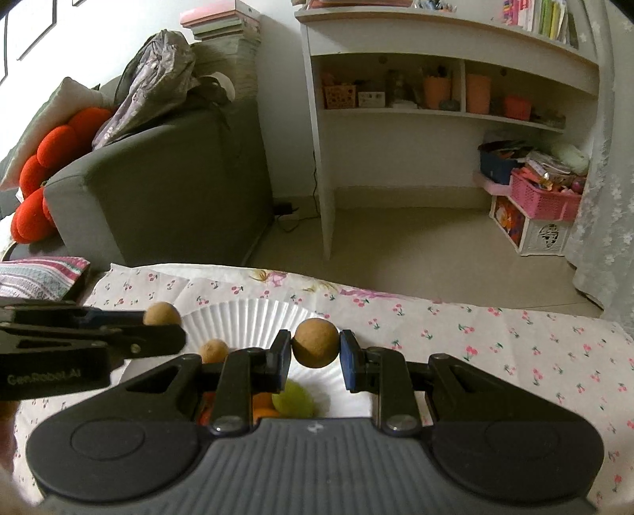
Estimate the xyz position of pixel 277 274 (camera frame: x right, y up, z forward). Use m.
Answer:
(-0.047, -0.007, 0.374)

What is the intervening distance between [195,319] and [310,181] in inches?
38.77

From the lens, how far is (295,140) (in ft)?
3.494

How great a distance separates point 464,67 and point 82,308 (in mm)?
1097

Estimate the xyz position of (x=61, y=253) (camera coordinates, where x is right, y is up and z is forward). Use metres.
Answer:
(-0.515, 0.031, 0.433)

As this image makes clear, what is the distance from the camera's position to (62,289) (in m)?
0.349

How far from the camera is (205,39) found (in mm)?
672

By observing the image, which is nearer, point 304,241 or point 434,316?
point 434,316

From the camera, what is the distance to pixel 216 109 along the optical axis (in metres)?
0.651

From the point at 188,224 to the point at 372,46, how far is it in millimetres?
607

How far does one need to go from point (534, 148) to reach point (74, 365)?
50.91 inches

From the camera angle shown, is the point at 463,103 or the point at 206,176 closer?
the point at 206,176

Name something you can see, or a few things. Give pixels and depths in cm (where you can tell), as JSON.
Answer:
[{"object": "green fruit", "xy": [294, 398], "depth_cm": 18.4}, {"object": "grey sofa", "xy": [167, 178], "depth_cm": 50.4}, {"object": "striped cushion", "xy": [36, 277]}]

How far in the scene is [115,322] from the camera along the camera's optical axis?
0.490 feet

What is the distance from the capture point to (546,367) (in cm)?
20.9

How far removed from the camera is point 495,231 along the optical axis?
1.010 m

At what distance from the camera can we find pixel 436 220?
111.0 centimetres

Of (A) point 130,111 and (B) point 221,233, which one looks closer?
(A) point 130,111
